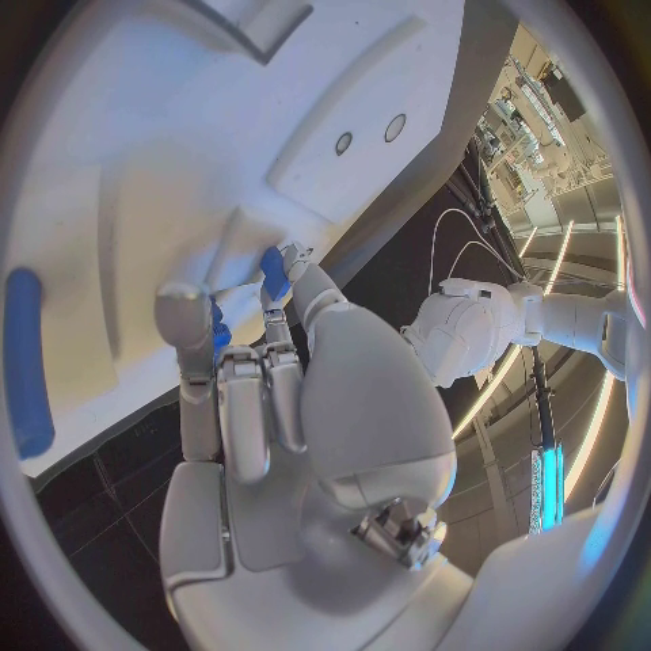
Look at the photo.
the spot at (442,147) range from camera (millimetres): 192
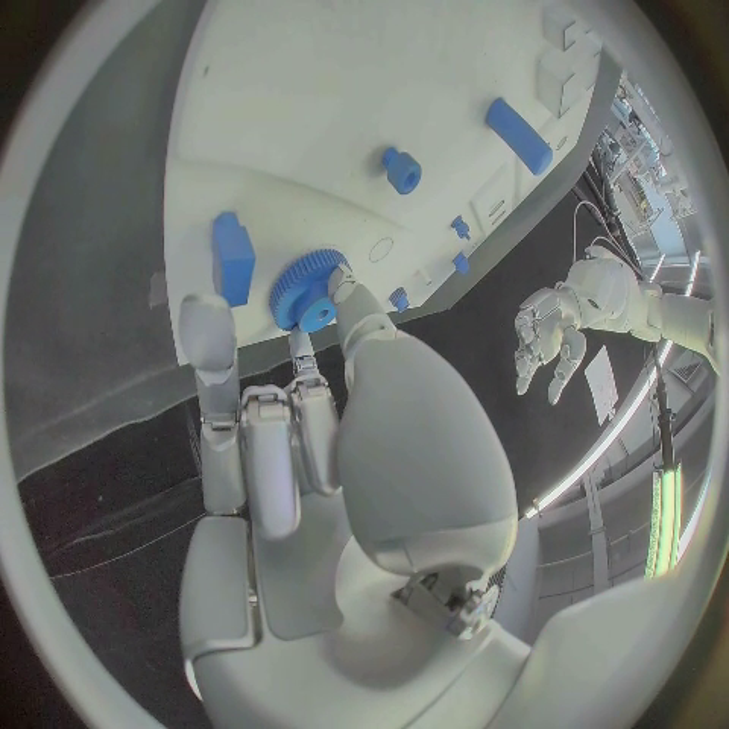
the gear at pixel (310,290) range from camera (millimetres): 119
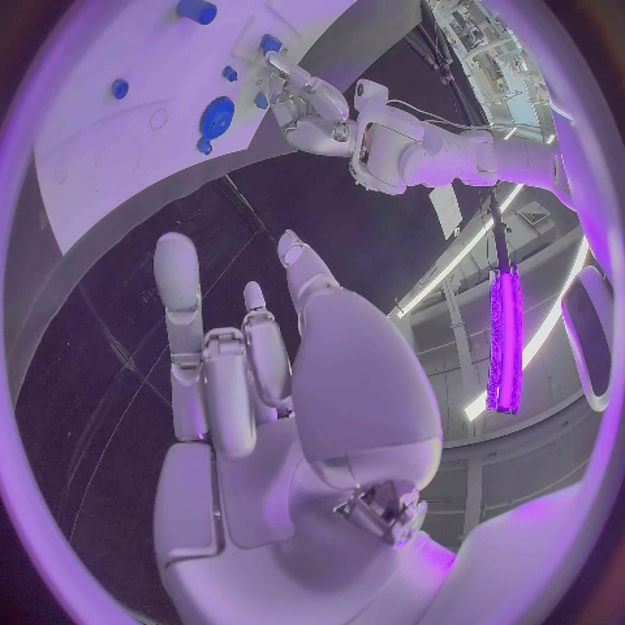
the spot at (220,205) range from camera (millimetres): 812
